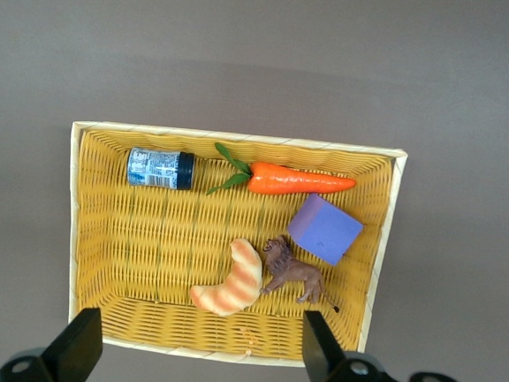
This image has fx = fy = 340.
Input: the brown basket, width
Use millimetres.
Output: 379 mm.
